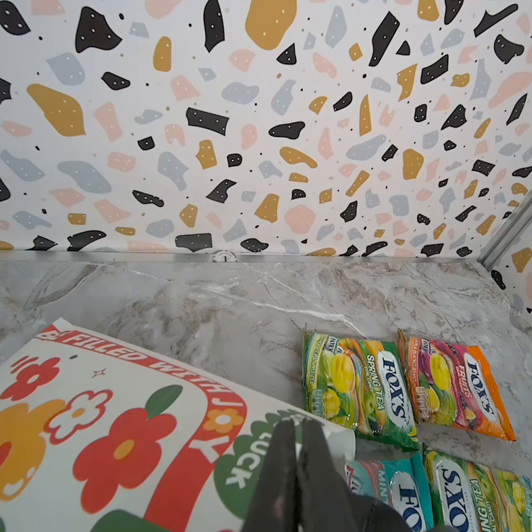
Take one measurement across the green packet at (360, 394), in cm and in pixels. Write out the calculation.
Physical size ≈ 11.6 cm
Edges: (356, 430), (367, 340)
Apparent size = √((367 - 356)² + (430 - 340)²) = 91 px
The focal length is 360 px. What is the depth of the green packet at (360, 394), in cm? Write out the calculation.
Depth = focal length · physical size / apparent size = 360 · 11.6 / 91 = 45.9 cm
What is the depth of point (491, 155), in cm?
64.7
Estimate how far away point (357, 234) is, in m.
0.68
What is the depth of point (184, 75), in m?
0.41
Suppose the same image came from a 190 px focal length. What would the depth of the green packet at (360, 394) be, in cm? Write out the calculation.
Depth = focal length · physical size / apparent size = 190 · 11.6 / 91 = 24.2 cm
